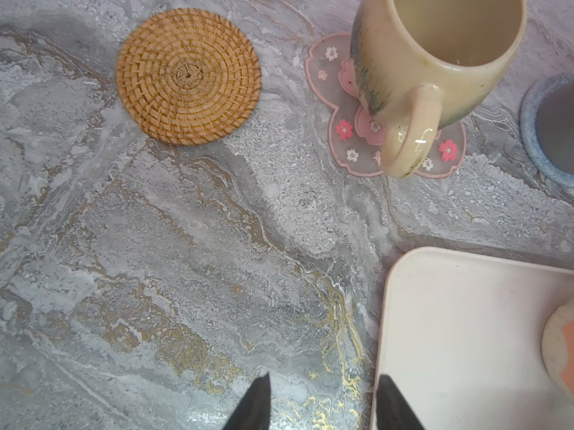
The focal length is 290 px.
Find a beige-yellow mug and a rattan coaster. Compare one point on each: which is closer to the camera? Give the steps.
Beige-yellow mug: at (469, 21), depth ≈ 19.8 cm
Rattan coaster: at (187, 70), depth ≈ 22.5 cm
Depths: 19.8 < 22.5
Answer: beige-yellow mug
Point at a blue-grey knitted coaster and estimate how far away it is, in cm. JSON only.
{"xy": [554, 81], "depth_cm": 26.4}
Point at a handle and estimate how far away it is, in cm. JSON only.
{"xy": [407, 145], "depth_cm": 16.5}
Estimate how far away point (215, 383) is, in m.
0.205
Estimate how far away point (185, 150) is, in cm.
22.3
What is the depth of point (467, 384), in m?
0.225
